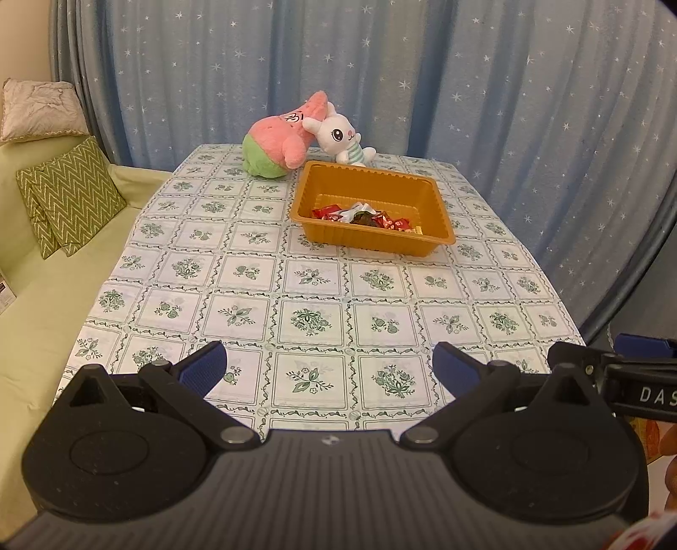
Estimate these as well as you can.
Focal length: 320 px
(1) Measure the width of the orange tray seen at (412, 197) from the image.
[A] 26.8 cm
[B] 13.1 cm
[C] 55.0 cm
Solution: [A] 26.8 cm
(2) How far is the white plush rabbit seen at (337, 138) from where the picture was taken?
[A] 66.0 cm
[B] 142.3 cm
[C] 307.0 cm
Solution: [A] 66.0 cm
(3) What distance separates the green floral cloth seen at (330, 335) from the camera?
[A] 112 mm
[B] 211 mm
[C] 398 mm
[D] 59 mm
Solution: [C] 398 mm
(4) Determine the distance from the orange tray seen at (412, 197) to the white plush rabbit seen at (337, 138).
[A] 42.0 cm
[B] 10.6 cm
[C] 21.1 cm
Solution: [C] 21.1 cm
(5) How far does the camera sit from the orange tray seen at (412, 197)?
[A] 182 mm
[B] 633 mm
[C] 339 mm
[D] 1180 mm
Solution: [B] 633 mm
